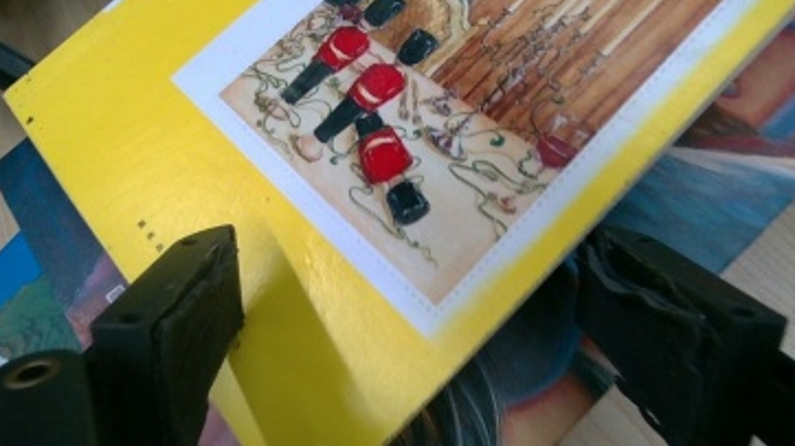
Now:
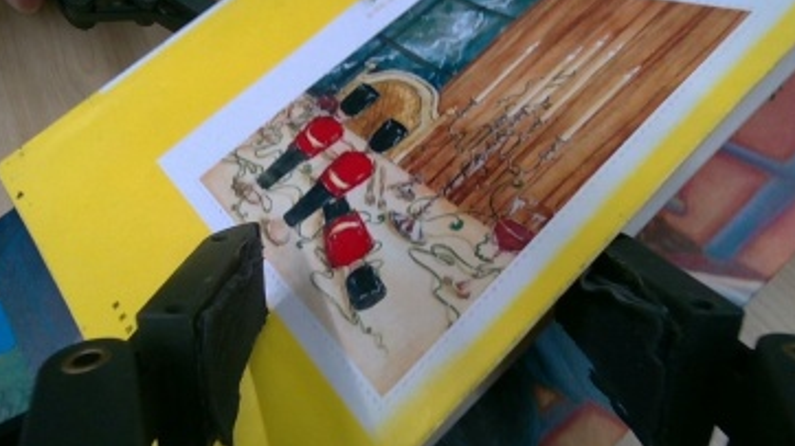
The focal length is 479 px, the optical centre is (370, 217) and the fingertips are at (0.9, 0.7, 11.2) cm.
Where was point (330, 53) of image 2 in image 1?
out of view
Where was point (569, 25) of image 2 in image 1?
out of view
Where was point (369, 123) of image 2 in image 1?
[396, 33]
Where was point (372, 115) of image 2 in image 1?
[398, 25]
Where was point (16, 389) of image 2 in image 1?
[45, 317]
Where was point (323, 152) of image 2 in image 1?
[350, 65]
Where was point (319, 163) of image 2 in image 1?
[346, 77]
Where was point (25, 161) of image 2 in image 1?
[32, 86]
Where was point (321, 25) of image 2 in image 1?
out of view
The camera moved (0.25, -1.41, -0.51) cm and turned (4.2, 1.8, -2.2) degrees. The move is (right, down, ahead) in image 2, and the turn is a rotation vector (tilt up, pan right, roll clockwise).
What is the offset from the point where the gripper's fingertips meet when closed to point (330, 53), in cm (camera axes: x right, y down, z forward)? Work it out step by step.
In image 1: out of view, so can't triangulate
Depth: about 13.0 cm
Right of the camera = (x - centre x) * depth / focal length = (330 - 370) * 13.0 / 479 = -1.1 cm
Down from the camera = (y - centre y) * depth / focal length = (53 - 217) * 13.0 / 479 = -4.5 cm
Offset = (right, down, depth) - fingertips = (-1.1, -4.5, 13.0) - (0.9, 0.7, 11.2) = (-2.0, -5.2, 1.8) cm
Is that point where the fingertips would close? no
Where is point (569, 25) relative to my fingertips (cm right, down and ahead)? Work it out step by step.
In image 1: out of view, so can't triangulate
Depth: about 11.1 cm
Right of the camera = (x - centre x) * depth / focal length = (569 - 370) * 11.1 / 479 = 4.6 cm
Down from the camera = (y - centre y) * depth / focal length = (25 - 217) * 11.1 / 479 = -4.4 cm
Offset = (right, down, depth) - fingertips = (4.6, -4.4, 11.1) - (0.9, 0.7, 11.2) = (3.7, -5.1, -0.1) cm
Is that point where the fingertips would close? no
